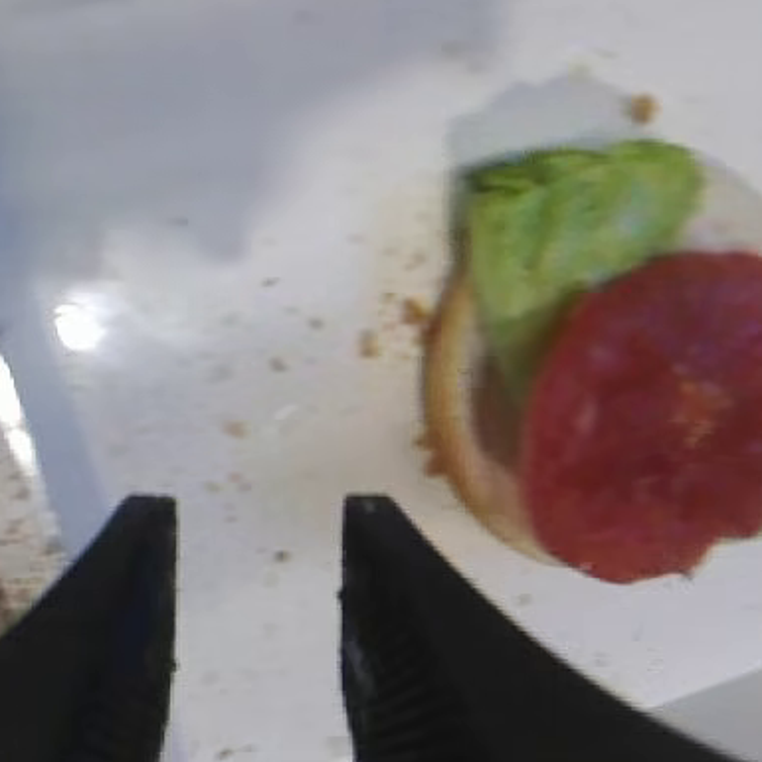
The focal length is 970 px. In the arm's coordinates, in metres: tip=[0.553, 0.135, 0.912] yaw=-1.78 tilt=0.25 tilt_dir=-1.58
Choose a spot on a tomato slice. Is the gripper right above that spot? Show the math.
Tomato slice: pixel (671, 402)
Where the gripper would land: (159, 357)
Gap right in the picture ≈ 0.096 m
Gap up in the picture ≈ -0.007 m
Picture right, in the arm's axes = (cos(yaw), sin(yaw)) = (cos(-1.78), sin(-1.78)) = (-0.208, -0.978)
Picture up, in the arm's axes = (-sin(yaw), cos(yaw)) = (0.978, -0.208)
Move = gap right × picture right + gap up × picture up = 0.096 × (-0.208, -0.978) + (-0.007) × (0.978, -0.208) = (-0.027, -0.092) m
New position = tip + move = (0.553, 0.135) + (-0.027, -0.092) = (0.526, 0.043) m
Length of the move = √((-0.027)² + (-0.092)²) = 0.096 m
Lined up (within 0.02 m)? 0.096 ≥ 0.02, so no
